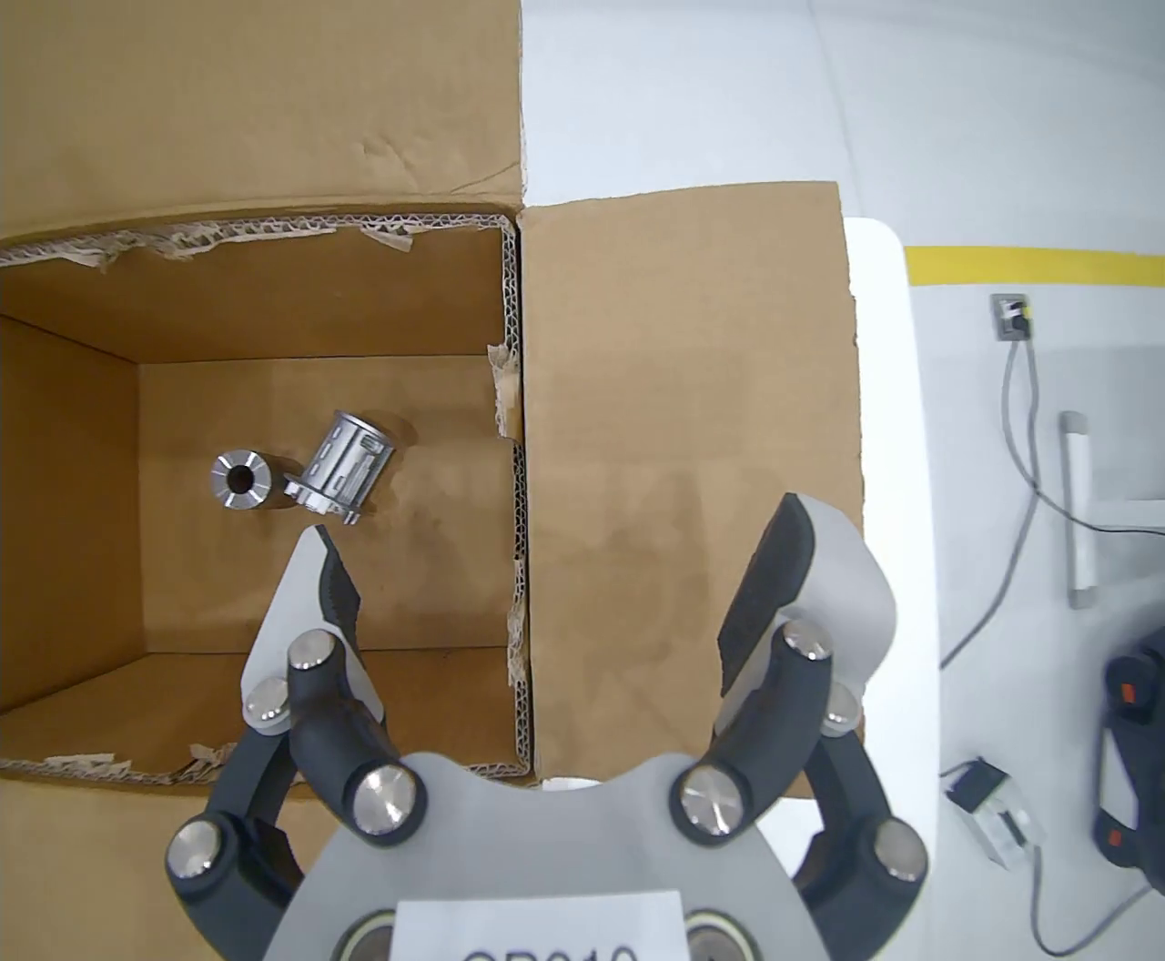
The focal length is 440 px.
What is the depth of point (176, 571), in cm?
31.6
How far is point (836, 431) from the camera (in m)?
0.179
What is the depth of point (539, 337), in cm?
17.5
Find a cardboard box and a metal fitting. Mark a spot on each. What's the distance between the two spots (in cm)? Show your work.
Cardboard box: at (653, 475), depth ≈ 17.7 cm
Metal fitting: at (353, 451), depth ≈ 28.5 cm
Difference in the image plane ≈ 17.4 cm
Depth difference = 28.5 − 17.7 = 10.8 cm
Distance = √(difference in the image plane² + depth difference²) = √(17.4² + 10.8²) = 20.5 cm
